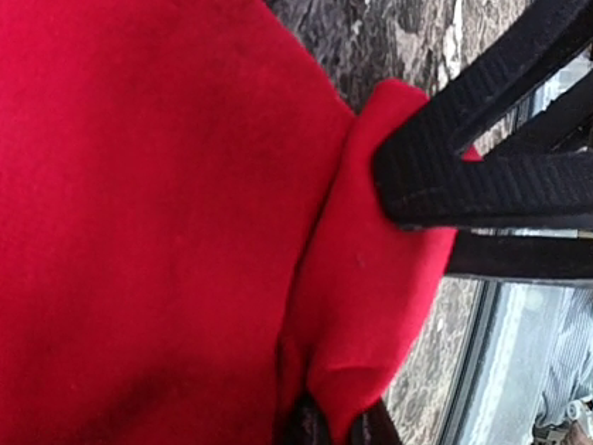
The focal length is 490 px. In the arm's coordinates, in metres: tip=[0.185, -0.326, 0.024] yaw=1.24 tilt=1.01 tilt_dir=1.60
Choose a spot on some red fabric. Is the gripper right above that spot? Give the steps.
Red fabric: at (143, 250)
Going straight down, the gripper lands at: (312, 396)
Offset right in the image ≈ -0.034 m
Offset up in the image ≈ 0.042 m
Image right, in the arm's axes = (cos(yaw), sin(yaw)) = (cos(1.24), sin(1.24)) = (0.325, 0.946)
Image up, in the arm's axes = (-sin(yaw), cos(yaw)) = (-0.946, 0.325)
Move = offset right · image right + offset up · image up = -0.034 · (0.325, 0.946) + 0.042 · (-0.946, 0.325) = (-0.051, -0.019) m
Goal = tip + move = (0.185, -0.326) + (-0.051, -0.019) = (0.134, -0.345) m
Distance to move = √((-0.051)² + (-0.019)²) = 0.054 m
Lined up (within 0.02 m)? 0.054 ≥ 0.02, so no
